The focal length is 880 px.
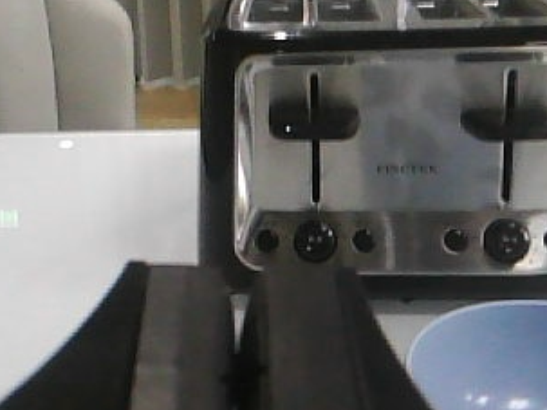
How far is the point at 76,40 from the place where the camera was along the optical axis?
1665mm

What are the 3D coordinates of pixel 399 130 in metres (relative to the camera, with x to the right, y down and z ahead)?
(0.077, -0.045, 0.541)

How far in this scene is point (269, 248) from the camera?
569 millimetres

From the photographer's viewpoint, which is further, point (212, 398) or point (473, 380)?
point (473, 380)

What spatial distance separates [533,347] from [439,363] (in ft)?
0.174

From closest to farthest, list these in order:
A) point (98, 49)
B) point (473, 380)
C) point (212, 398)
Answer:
point (212, 398), point (473, 380), point (98, 49)

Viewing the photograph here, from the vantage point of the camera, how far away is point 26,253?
679 millimetres

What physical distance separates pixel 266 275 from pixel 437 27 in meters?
0.434

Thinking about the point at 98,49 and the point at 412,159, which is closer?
the point at 412,159

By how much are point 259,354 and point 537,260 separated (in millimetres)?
492

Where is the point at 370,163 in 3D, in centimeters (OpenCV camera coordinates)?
(6.0, -2.6, 55.0)

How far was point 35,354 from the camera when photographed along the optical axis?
53.9 centimetres

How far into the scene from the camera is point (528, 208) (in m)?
0.557

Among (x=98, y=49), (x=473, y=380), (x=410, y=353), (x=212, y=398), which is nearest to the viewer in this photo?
(x=212, y=398)

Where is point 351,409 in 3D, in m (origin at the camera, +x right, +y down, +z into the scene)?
(0.007, 0.019, 0.087)

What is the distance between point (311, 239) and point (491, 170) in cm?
11.9

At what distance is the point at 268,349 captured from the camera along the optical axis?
96 millimetres

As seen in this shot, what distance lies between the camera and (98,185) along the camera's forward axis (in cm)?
82.2

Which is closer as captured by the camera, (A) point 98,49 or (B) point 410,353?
(B) point 410,353

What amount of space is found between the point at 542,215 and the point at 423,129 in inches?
3.66

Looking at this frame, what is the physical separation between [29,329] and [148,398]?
0.505m

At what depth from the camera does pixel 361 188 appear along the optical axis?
21.93 inches

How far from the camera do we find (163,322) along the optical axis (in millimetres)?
101
